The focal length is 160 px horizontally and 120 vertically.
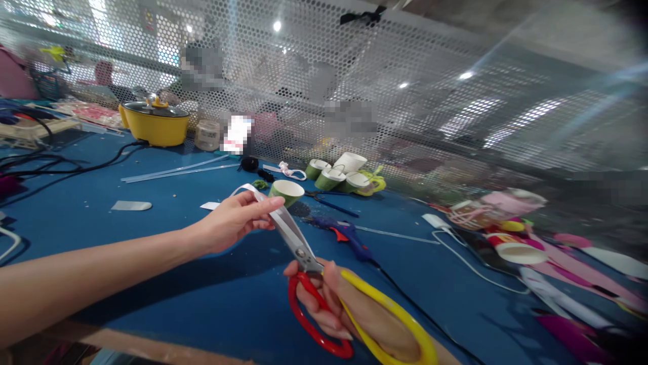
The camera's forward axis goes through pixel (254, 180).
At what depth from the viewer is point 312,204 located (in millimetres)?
426

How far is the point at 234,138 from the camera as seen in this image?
0.532 m

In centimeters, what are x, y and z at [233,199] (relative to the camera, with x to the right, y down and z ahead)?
(-2.8, 3.4, 21.4)

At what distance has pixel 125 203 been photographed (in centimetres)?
28.4

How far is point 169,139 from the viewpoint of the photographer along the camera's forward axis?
1.545ft

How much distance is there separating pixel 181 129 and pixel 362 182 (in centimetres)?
58.8

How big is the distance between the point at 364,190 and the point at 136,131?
738 mm

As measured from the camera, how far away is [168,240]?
6.28 inches

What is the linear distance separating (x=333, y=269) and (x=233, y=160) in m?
0.459

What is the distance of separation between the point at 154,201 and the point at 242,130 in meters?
0.378

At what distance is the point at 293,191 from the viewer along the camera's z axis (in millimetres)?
335

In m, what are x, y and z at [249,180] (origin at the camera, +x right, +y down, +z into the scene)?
(-0.014, 0.001, 0.459)

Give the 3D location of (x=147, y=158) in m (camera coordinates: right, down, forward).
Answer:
(-0.284, -0.075, 0.430)

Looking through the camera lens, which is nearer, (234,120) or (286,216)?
(286,216)

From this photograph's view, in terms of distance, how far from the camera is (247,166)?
49.2 centimetres

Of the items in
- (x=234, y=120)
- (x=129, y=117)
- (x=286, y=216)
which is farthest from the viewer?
(x=234, y=120)

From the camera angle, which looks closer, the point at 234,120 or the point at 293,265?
the point at 293,265

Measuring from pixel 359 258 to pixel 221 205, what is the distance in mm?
300

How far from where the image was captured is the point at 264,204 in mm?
180

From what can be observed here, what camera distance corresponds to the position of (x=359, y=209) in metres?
0.468

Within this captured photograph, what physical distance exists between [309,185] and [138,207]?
1.499ft

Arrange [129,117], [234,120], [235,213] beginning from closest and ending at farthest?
[235,213]
[129,117]
[234,120]

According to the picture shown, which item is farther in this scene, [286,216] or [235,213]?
[286,216]
